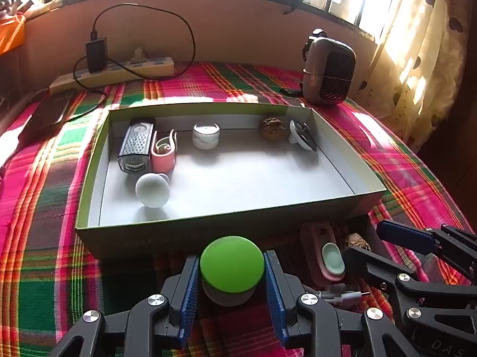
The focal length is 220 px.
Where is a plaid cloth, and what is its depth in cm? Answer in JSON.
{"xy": [232, 353], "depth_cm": 10.4}
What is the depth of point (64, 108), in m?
0.230
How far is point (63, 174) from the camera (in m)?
0.172
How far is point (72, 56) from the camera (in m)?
0.333
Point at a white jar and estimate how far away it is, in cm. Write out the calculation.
Pixel: (206, 132)
Opposite edges: (192, 136), (219, 136)
Size in pixels = 219 - 192 = 27 px
Actual size ≈ 2.6 cm
Depth = focal length * actual size / size in pixels = 220 * 2.6 / 27 = 21.2 cm
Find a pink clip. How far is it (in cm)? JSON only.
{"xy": [164, 149], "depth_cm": 18.6}
